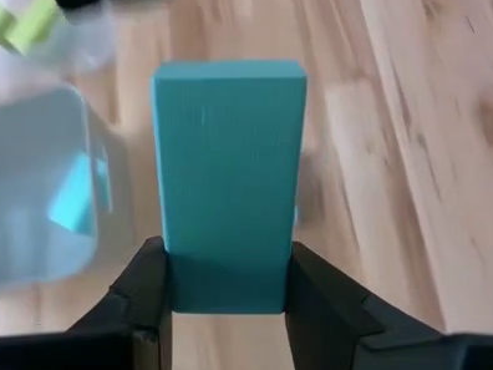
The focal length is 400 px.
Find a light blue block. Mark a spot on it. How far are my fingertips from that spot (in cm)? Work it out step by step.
Where the fingertips would meet: at (240, 265), depth ≈ 11.0 cm
Light blue block: at (229, 104), depth ≈ 8.0 cm
Forward = object depth - fingertip depth = 8.0 - 11.0 = -3.0 cm
Right of the fingertips ≈ -0.5 cm
Down from the fingertips ≈ -3.7 cm
Straight-line distance = √(forward² + right² + down²) = √((-3.0)² + (-0.5)² + (-3.7)²) = 4.8 cm
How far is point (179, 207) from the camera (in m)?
0.090
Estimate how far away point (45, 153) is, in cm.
38.2
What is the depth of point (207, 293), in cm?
10.0
